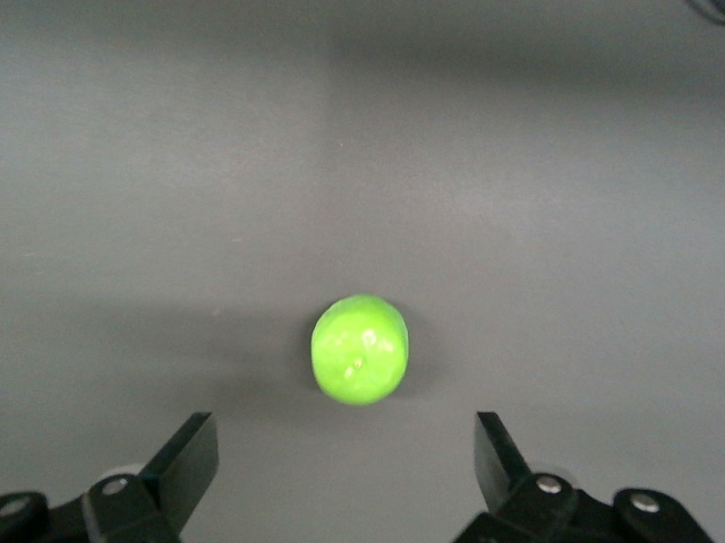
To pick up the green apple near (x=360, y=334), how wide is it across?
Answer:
I'd estimate 69 mm.
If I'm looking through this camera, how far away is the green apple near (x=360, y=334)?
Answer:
Approximately 300 mm.
